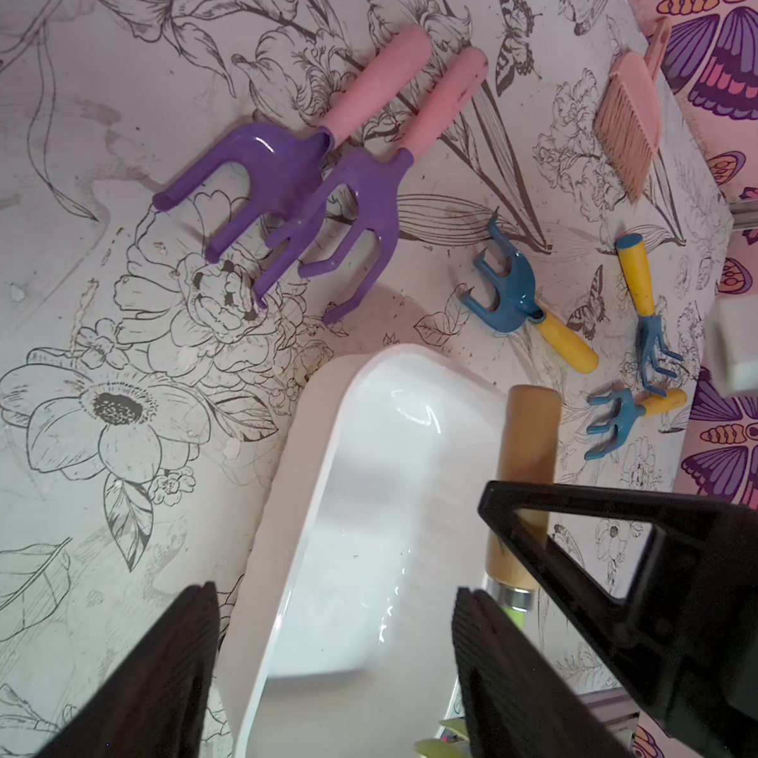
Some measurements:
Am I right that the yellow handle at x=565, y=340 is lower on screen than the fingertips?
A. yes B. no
B.
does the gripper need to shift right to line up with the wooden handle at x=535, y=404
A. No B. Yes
B.
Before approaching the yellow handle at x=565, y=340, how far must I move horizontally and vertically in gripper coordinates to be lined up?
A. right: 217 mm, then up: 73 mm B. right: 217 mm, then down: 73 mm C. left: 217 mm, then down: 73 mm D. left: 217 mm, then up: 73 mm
B.
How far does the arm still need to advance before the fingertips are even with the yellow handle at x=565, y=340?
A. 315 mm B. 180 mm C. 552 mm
A.
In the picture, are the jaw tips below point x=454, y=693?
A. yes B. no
B.
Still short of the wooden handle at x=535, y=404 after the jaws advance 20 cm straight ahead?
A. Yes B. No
B.
